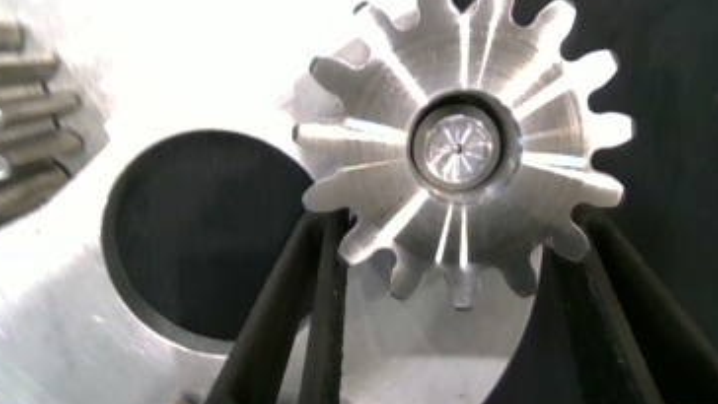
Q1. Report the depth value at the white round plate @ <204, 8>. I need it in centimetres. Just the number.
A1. 12.0

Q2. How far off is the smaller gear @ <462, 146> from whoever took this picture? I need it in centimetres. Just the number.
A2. 9.7

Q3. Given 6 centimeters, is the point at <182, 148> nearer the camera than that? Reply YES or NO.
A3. NO.

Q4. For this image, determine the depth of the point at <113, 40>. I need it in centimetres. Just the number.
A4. 12.2

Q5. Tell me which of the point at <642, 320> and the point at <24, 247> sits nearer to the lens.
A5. point at <642, 320>

